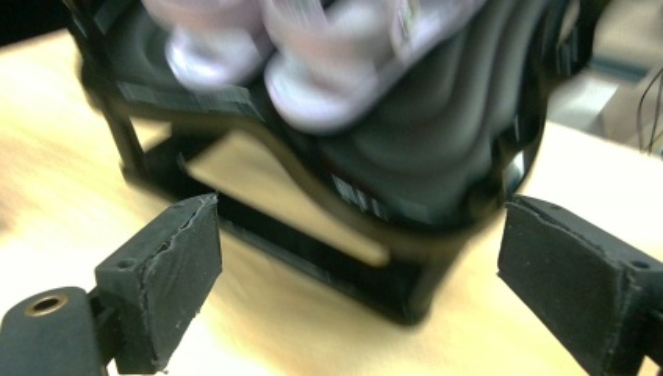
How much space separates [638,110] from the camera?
1.498 meters

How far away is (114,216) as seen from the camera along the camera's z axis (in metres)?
0.257

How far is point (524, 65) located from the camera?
0.184 m

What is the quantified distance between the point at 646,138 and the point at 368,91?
1890 mm

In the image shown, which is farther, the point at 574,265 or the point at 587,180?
the point at 587,180

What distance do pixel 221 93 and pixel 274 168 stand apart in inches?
5.38

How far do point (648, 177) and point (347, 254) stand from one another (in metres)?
0.363

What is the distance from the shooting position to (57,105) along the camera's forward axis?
1.127ft

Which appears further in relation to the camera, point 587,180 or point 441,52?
point 587,180

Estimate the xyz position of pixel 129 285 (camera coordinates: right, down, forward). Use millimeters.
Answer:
(-36, 18, 61)

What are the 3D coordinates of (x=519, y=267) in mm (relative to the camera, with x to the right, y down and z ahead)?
(50, 21, 89)

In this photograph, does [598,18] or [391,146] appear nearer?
[391,146]

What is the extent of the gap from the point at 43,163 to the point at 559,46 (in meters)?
0.389

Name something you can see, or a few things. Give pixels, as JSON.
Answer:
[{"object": "blurred shoes", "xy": [313, 63]}]

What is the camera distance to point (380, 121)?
0.181m

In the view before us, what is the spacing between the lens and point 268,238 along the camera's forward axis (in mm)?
247

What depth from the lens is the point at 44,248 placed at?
0.760 feet

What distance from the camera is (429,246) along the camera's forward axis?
0.151 metres
